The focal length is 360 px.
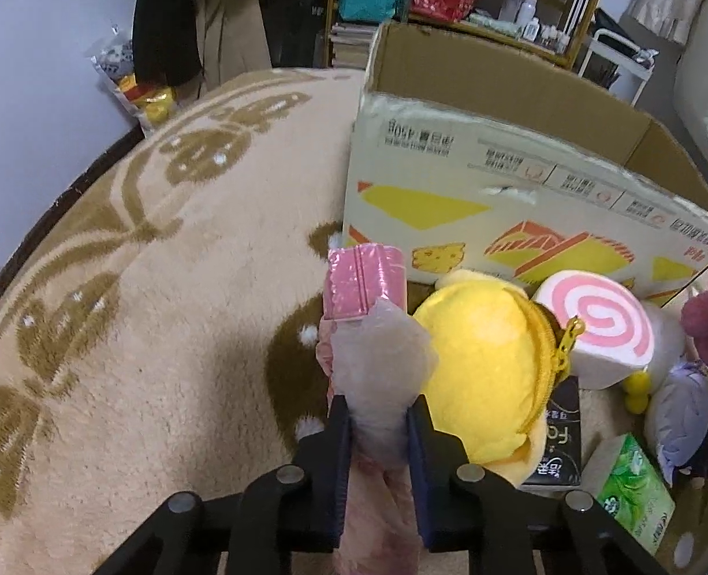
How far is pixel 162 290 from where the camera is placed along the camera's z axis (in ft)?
0.652

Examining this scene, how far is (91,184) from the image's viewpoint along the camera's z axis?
0.867m

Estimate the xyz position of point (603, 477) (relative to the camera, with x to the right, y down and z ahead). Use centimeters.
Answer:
(12.2, 9.2, 12.5)

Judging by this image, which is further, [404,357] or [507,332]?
[507,332]

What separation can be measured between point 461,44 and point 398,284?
194 mm

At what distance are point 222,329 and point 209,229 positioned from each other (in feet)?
0.261

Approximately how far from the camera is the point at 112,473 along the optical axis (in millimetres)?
134

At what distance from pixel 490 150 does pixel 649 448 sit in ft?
0.671

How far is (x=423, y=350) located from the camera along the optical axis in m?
0.116

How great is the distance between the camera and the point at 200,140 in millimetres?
311

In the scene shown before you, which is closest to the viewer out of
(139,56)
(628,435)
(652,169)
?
(628,435)

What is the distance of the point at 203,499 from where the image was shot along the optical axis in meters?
0.136

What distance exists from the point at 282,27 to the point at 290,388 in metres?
1.098

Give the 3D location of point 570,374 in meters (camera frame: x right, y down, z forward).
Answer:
(0.120, 0.047, 0.168)

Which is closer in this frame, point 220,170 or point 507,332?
point 507,332

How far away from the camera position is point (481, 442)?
127mm

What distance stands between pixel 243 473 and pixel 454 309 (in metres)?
0.125

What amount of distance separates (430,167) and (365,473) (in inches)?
4.64

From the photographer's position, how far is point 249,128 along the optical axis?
31.8 centimetres

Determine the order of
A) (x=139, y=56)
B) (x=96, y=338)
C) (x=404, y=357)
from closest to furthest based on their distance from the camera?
(x=404, y=357), (x=96, y=338), (x=139, y=56)

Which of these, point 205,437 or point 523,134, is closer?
point 523,134

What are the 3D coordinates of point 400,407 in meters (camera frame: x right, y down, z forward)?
(0.015, 0.039, 0.110)

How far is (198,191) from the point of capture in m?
0.255
